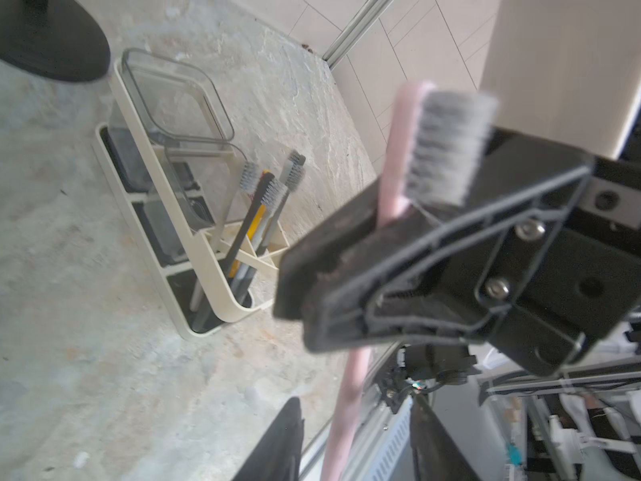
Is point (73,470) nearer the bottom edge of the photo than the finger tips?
Yes.
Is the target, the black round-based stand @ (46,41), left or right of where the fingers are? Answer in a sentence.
To center on the black round-based stand @ (46,41), the arm must translate left.
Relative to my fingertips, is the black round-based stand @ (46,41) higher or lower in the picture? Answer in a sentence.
The black round-based stand @ (46,41) is higher in the picture.
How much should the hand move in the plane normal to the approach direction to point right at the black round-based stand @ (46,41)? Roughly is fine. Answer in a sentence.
The sideways and vertical offset from the gripper's axis to the black round-based stand @ (46,41) is 0.30 meters to the left and 0.14 meters up.
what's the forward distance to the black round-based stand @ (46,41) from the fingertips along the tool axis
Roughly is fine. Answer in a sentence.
The along-axis distance from the fingertips to the black round-based stand @ (46,41) works out to 0.26 meters.
